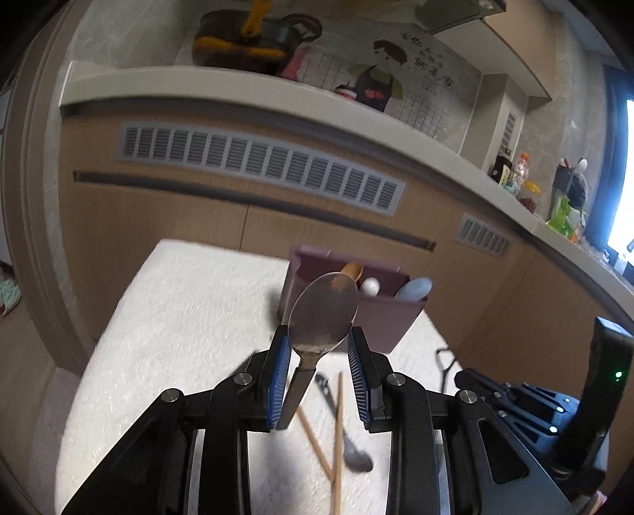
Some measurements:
(1) If I'm looking through this camera, how far away is the surface at (443, 242), in centimeters?
Solution: 54.7
(2) distance camera the surface at (270, 216)
Give it in centimeters.
Solution: 45.0
(3) Work out how far the surface at (420, 90) is from the camera's viewpoint. Give it in centimeters.
Solution: 80.0
(4) For this photo, is the surface at (275, 307) or the surface at (379, 332) closer to the camera?
Solution: surface at (379, 332)
(5) Depth of the surface at (216, 98) from the viewer, in centimeters?
Solution: 29.9
(6) Range to the surface at (213, 120), in centimeters?
Solution: 33.4
(7) Any idea how far the surface at (379, 332) is from the surface at (275, 307), in centimeters?
Solution: 15.7
